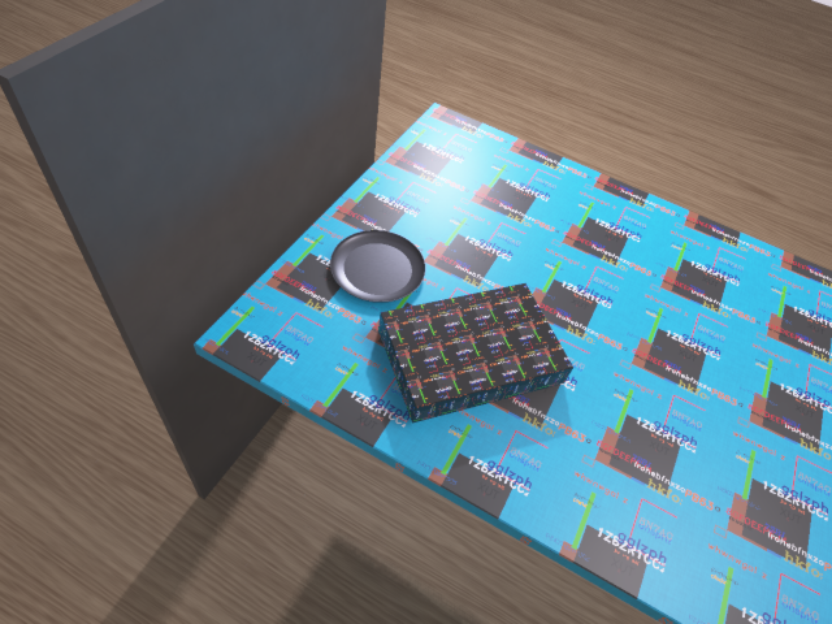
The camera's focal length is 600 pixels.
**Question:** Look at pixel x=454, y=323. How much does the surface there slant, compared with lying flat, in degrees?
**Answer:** 0 deg

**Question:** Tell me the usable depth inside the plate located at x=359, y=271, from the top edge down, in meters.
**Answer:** 0.01 m

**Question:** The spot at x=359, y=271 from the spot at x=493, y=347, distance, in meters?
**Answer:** 0.27 m

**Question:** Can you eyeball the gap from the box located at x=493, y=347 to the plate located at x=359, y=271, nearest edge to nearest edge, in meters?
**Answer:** 0.04 m

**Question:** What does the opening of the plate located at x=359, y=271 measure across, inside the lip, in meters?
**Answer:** 0.16 m

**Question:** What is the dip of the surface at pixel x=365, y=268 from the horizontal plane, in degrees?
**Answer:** 0 deg

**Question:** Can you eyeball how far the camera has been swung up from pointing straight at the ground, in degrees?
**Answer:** 38 deg

